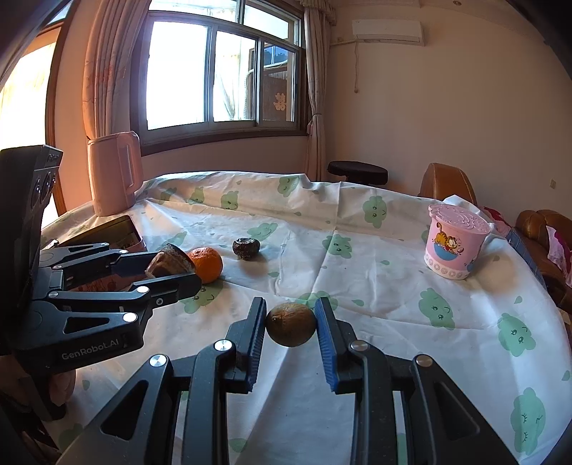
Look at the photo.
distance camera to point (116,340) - 6.9 cm.
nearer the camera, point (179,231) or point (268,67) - Point (179,231).
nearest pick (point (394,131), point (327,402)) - Point (327,402).
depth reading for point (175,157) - 119.5 cm.
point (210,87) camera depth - 122.0 cm.
